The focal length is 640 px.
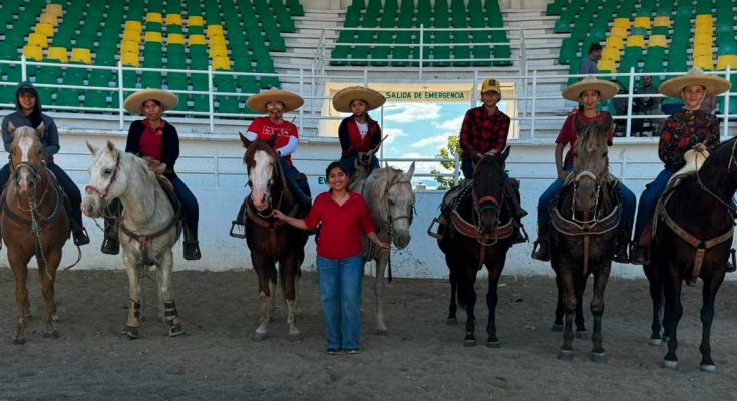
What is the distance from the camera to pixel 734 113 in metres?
13.2

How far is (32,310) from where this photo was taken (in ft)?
26.2

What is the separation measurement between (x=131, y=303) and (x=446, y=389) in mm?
3513

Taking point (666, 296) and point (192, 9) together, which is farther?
point (192, 9)

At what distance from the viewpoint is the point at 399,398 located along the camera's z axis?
4.84 meters

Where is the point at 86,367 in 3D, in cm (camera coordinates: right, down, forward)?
(-246, 146, 556)

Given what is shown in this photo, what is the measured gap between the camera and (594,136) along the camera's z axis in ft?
18.2

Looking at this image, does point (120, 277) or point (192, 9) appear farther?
point (192, 9)

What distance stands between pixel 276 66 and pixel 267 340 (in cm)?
1197

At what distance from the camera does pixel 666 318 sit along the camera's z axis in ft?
21.1

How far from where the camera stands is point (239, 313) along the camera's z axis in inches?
316

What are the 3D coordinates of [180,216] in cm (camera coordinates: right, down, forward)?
(-200, 17, 680)

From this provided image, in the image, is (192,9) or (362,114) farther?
(192,9)

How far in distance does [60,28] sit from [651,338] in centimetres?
1659

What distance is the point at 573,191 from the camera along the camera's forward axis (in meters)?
5.71

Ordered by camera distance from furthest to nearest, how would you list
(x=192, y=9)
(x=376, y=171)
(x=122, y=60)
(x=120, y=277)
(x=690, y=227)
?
(x=192, y=9) > (x=122, y=60) > (x=120, y=277) > (x=376, y=171) > (x=690, y=227)

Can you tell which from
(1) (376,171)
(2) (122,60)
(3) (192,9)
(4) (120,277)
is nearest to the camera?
(1) (376,171)

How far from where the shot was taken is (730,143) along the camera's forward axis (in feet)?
17.7

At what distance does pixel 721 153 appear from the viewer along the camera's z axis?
5.42 metres

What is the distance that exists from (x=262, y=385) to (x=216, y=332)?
2081 millimetres

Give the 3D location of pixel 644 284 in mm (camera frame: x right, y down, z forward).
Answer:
(4263, 1294, 9852)

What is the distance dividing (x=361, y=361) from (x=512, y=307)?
349cm

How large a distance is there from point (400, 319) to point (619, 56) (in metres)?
12.3
